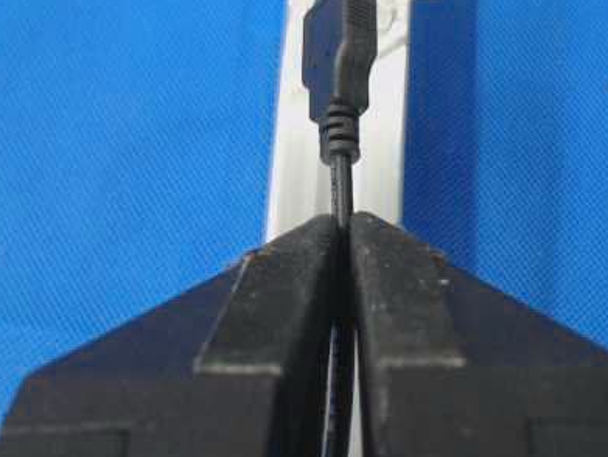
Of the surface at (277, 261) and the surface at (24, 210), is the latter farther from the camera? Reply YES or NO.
YES
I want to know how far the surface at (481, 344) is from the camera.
~3.9 inches
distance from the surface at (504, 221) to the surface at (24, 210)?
~4.7 inches
